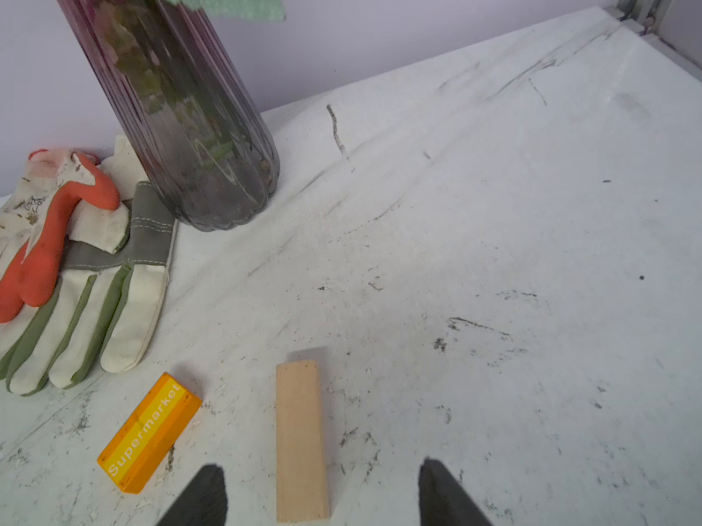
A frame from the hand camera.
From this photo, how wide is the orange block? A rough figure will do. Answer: 3 cm
